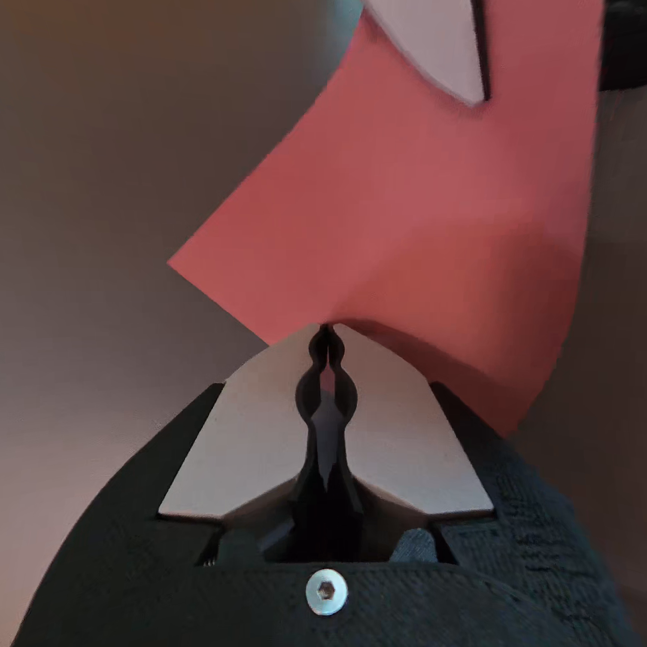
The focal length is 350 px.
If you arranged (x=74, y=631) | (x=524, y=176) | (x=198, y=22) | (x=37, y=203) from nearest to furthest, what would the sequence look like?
(x=74, y=631)
(x=524, y=176)
(x=37, y=203)
(x=198, y=22)

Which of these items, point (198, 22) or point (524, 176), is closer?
point (524, 176)

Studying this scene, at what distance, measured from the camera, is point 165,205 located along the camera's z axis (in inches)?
6.55

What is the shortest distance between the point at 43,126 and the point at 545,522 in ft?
0.818

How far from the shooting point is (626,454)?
12.9cm

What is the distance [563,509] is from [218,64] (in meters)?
0.226

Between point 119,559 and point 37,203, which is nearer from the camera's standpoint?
point 119,559

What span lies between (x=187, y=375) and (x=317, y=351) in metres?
0.065

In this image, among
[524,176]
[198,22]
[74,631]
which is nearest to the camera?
[74,631]

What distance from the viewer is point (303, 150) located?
16.0 centimetres

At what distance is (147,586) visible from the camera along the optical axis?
0.165 feet

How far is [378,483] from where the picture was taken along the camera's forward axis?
6.6 centimetres

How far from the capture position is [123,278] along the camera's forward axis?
15.8 centimetres

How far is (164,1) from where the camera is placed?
0.648 ft

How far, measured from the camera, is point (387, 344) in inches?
5.64

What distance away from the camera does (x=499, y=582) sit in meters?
0.046

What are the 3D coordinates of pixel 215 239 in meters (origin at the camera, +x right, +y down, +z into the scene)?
(-0.048, -0.036, 0.161)

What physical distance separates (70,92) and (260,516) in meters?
0.223

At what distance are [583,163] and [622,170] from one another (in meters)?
0.097

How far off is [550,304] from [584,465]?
6.9 centimetres

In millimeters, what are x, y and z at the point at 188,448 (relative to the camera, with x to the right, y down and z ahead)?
(-30, 28, 74)

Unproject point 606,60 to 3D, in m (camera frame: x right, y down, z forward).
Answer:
(0.127, -0.115, 0.164)
